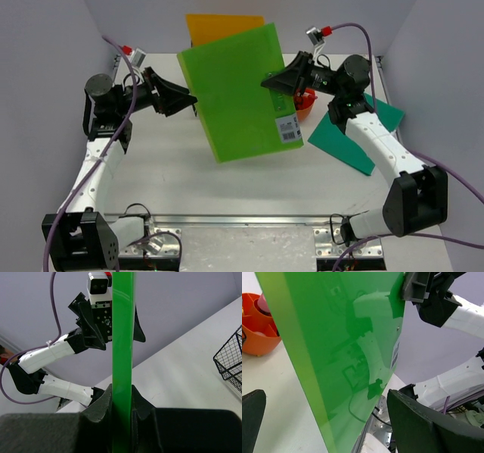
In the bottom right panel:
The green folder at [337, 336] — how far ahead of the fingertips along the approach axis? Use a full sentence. The forward offset of the green folder at [337, 336] from the gripper's fingertips along the tool axis is 1.1 inches.
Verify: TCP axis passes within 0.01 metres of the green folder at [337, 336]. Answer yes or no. no
